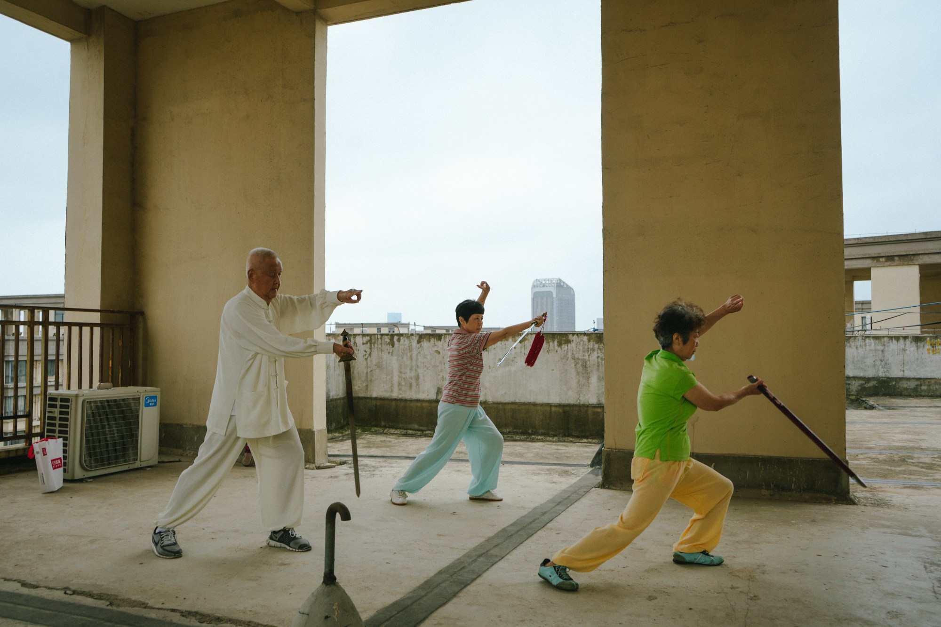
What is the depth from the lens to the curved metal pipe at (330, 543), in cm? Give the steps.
Opposite edges: (338, 501), (334, 583)
True size across the view ≈ 28.0 cm
Apparent size = sqrt((338 - 334)^2 + (583 - 501)^2) = 82 px
Focal length ≈ 630 px
Distance from the camera = focal length * true size / apparent size = 630 * 28.0 / 82 = 215.1 cm
